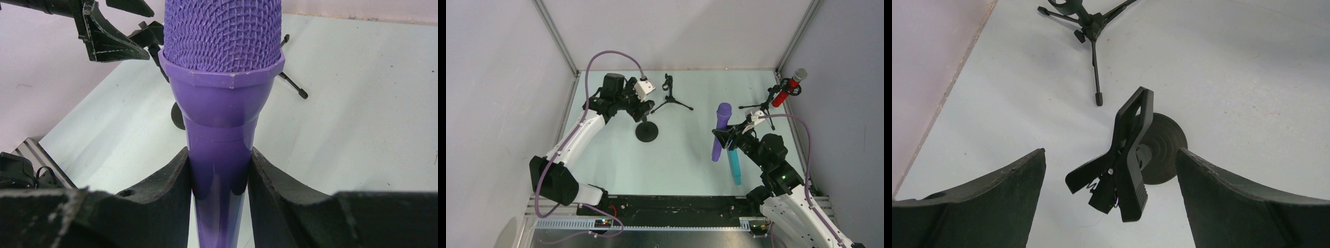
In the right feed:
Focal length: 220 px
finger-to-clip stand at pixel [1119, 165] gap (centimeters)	2
